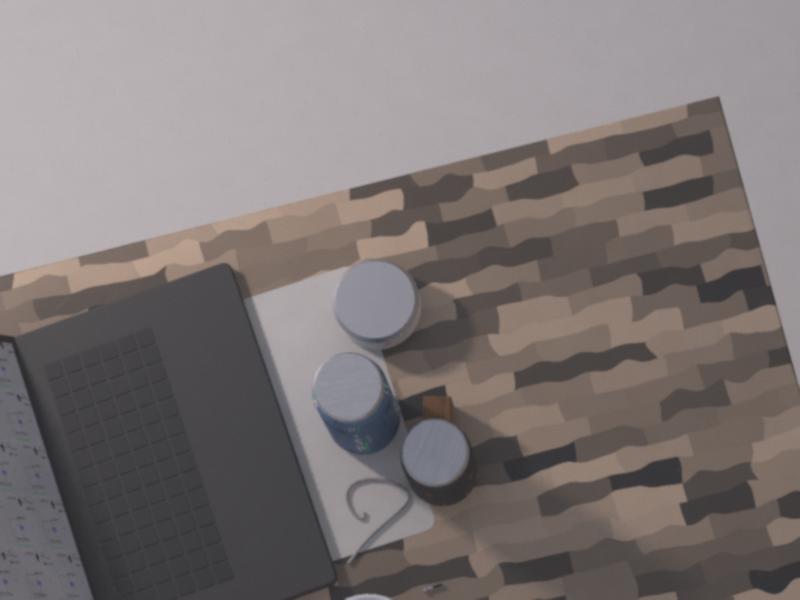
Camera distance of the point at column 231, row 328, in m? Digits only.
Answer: 3.09
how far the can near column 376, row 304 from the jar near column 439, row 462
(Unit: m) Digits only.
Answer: 0.20
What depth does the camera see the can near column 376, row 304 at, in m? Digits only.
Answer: 3.06
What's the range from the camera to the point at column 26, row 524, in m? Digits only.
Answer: 2.98
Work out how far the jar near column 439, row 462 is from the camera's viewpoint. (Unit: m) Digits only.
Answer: 2.94
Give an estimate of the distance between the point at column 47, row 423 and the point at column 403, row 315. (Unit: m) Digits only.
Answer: 0.36
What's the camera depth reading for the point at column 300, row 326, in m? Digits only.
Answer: 3.09
